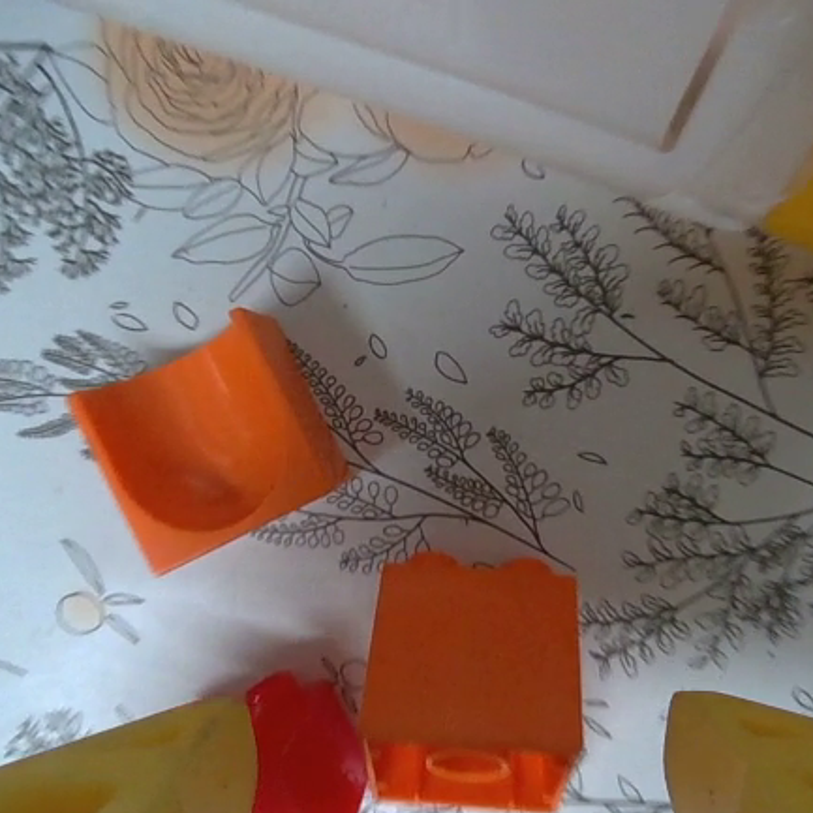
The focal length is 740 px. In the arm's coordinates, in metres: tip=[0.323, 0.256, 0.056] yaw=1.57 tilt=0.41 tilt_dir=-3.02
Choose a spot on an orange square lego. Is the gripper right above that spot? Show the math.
Orange square lego: pixel (472, 678)
Going straight down, the gripper lands at: (465, 693)
Gap right in the picture ≈ 0.001 m
Gap up in the picture ≈ 0.002 m
Picture right, in the arm's axes = (cos(yaw), sin(yaw)) = (cos(1.57), sin(1.57)) = (0.001, 1.000)
Picture up, in the arm's axes = (-sin(yaw), cos(yaw)) = (-1.000, 0.001)
Move = gap right × picture right + gap up × picture up = 0.001 × (0.001, 1.000) + 0.002 × (-1.000, 0.001) = (-0.002, 0.001) m
New position = tip + move = (0.323, 0.256) + (-0.002, 0.001) = (0.321, 0.257) m
Length of the move = √((-0.002)² + 0.001²) = 0.002 m
Lined up (within 0.02 m)? 0.002 < 0.02, so yes
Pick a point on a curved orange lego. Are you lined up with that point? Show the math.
Curved orange lego: pixel (211, 462)
Going straight down, the gripper lands at: (465, 693)
Gap right in the picture ≈ -0.042 m
Gap up in the picture ≈ 0.034 m
Picture right, in the arm's axes = (cos(yaw), sin(yaw)) = (cos(1.57), sin(1.57)) = (0.001, 1.000)
Picture up, in the arm's axes = (-sin(yaw), cos(yaw)) = (-1.000, 0.001)
Move = gap right × picture right + gap up × picture up = -0.042 × (0.001, 1.000) + 0.034 × (-1.000, 0.001) = (-0.034, -0.042) m
New position = tip + move = (0.323, 0.256) + (-0.034, -0.042) = (0.289, 0.214) m
Length of the move = √((-0.034)² + (-0.042)²) = 0.054 m
Lined up (within 0.02 m)? 0.054 ≥ 0.02, so no
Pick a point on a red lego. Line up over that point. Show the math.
Red lego: pixel (295, 780)
Going straight down, the gripper lands at: (465, 693)
Gap right in the picture ≈ -0.027 m
Gap up in the picture ≈ -0.016 m
Picture right, in the arm's axes = (cos(yaw), sin(yaw)) = (cos(1.57), sin(1.57)) = (0.001, 1.000)
Picture up, in the arm's axes = (-sin(yaw), cos(yaw)) = (-1.000, 0.001)
Move = gap right × picture right + gap up × picture up = -0.027 × (0.001, 1.000) + (-0.016) × (-1.000, 0.001) = (0.016, -0.027) m
New position = tip + move = (0.323, 0.256) + (0.016, -0.027) = (0.339, 0.229) m
Length of the move = √(0.016² + (-0.027)²) = 0.031 m
Lined up before the move (within 0.02 m)? 0.031 ≥ 0.02, so no
